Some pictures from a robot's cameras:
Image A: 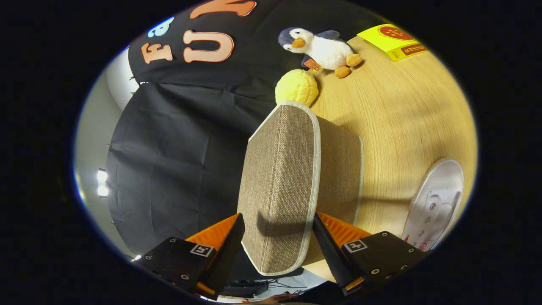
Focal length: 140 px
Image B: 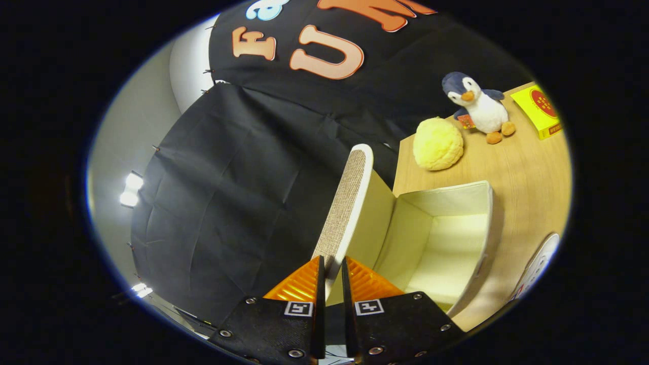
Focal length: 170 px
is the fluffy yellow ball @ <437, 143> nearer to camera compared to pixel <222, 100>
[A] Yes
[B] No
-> A
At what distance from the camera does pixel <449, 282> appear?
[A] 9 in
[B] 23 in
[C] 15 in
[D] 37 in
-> A
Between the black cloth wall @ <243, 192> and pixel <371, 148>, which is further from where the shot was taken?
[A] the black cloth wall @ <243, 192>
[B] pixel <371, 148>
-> B
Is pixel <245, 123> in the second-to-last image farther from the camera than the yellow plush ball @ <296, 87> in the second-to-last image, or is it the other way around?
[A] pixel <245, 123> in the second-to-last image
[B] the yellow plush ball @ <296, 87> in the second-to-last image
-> A
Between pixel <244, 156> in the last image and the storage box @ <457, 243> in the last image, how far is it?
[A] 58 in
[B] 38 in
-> B
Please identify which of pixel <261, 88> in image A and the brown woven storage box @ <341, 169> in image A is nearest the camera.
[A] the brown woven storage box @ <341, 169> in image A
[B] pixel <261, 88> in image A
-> A
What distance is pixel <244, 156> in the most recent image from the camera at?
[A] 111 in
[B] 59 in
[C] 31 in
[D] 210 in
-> C
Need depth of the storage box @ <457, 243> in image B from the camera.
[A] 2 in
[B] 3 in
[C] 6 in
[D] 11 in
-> D
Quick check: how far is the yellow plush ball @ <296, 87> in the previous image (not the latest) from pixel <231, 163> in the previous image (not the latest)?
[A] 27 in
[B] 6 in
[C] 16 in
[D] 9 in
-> A
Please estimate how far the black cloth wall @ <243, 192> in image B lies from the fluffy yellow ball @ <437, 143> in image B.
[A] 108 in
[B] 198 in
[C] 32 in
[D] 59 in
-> C
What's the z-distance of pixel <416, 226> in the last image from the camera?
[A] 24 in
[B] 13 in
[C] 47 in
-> B
